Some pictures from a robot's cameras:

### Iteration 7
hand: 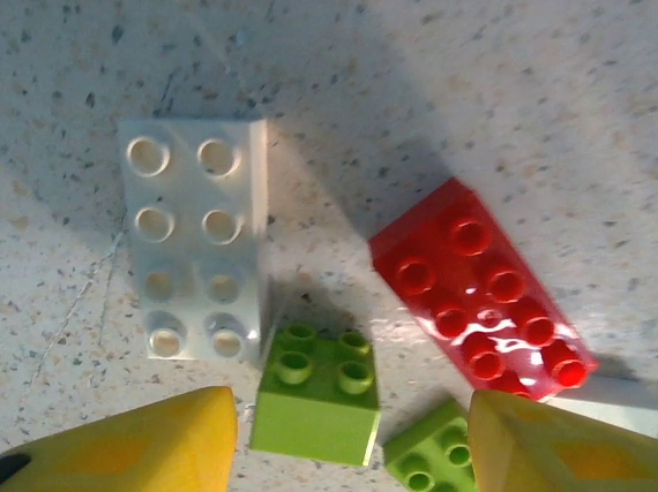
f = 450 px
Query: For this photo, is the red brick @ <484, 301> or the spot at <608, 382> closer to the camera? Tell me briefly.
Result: The red brick @ <484, 301>, I think.

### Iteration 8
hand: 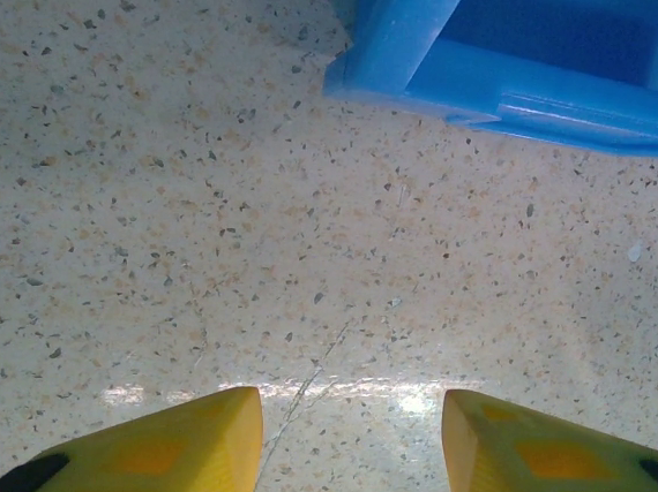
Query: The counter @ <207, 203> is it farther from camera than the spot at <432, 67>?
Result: Yes
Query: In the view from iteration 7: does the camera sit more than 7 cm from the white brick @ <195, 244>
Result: Yes
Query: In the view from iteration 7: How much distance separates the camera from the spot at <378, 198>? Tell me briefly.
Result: Depth: 12.7 cm.

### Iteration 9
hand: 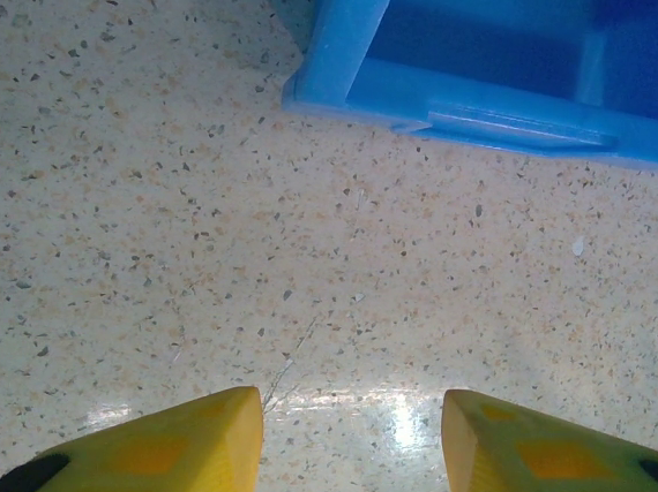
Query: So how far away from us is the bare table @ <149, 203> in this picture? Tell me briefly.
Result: Roughly 16.8 cm.
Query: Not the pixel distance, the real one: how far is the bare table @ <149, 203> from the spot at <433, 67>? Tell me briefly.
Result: I'd say 12.4 cm.
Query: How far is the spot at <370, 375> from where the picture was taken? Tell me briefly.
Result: That's 20.4 cm.

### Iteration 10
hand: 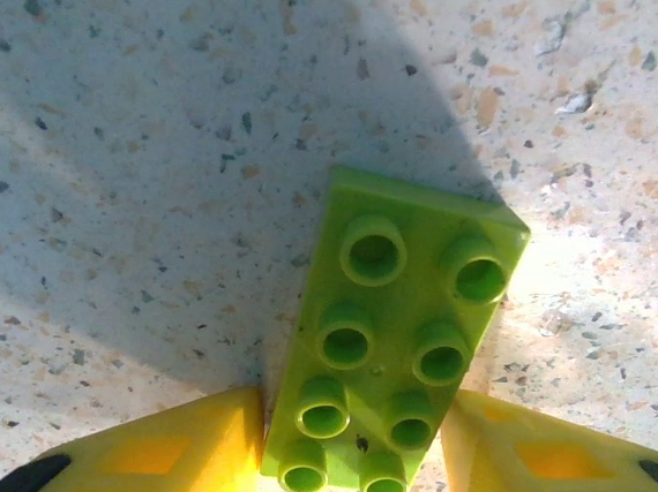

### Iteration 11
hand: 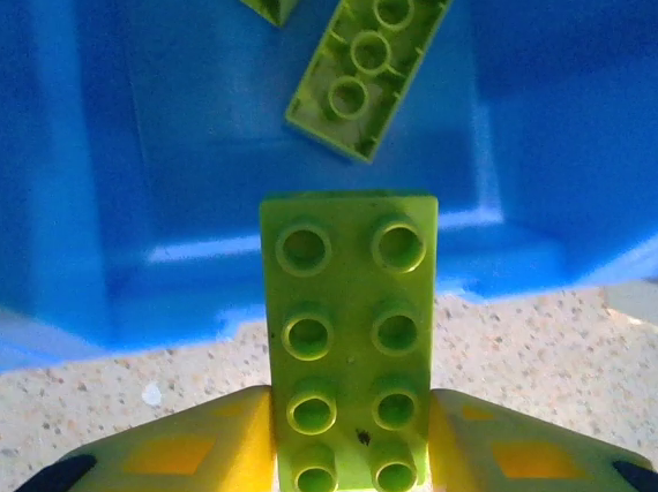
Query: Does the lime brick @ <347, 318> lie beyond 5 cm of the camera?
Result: Yes
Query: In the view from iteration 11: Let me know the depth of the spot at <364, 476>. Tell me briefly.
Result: The camera is 8.9 cm from the spot at <364, 476>.

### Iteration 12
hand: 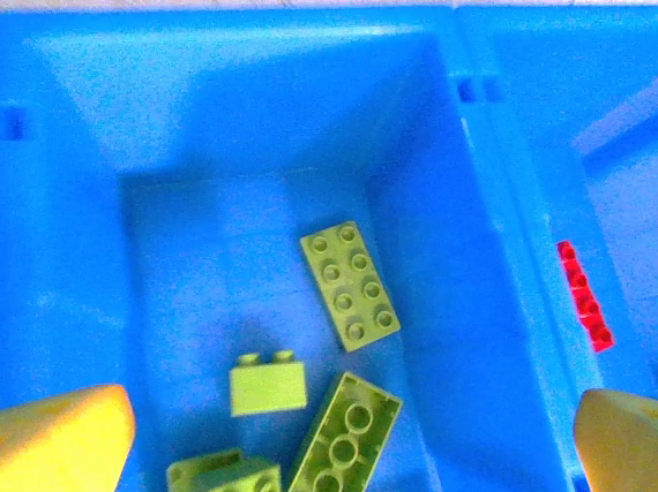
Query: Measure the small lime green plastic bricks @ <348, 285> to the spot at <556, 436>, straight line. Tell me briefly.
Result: Somewhere around 12.2 cm.
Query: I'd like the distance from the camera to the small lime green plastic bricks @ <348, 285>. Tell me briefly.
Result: It's roughly 23.1 cm from the lens.
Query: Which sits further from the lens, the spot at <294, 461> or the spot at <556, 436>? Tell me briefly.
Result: Probably the spot at <294, 461>.
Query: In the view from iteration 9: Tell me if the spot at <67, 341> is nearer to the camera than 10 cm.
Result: No
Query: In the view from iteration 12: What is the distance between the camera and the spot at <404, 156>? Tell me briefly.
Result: Somewhere near 19.7 cm.
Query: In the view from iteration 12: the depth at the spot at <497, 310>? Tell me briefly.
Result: It's roughly 14.8 cm from the lens.
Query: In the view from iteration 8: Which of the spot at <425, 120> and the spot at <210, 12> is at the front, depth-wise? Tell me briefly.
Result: Closer: the spot at <210, 12>
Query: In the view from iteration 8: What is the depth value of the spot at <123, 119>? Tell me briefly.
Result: 14.3 cm.
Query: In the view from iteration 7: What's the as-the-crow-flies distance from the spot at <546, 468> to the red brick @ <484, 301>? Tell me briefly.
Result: They're about 5.6 cm apart.
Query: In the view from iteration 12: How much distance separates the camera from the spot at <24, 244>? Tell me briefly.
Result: It's about 12.5 cm away.
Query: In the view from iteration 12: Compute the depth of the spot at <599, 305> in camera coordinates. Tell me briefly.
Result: The depth is 26.1 cm.
